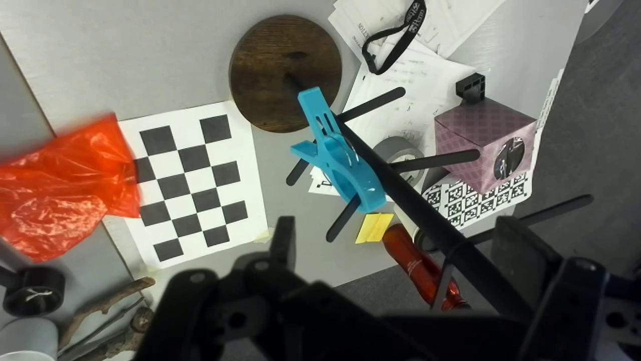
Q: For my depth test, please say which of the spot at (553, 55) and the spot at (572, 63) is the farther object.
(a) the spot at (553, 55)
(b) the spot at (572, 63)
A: b
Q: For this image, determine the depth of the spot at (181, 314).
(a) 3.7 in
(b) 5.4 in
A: a
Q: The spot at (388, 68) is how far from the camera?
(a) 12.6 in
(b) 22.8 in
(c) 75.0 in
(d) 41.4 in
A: b
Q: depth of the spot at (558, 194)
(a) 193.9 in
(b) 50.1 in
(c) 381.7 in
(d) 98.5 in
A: d
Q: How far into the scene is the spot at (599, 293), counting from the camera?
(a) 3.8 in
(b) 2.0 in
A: a
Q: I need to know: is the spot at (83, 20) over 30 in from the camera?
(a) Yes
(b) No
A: b
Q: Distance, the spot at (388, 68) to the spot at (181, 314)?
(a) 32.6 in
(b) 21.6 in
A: b
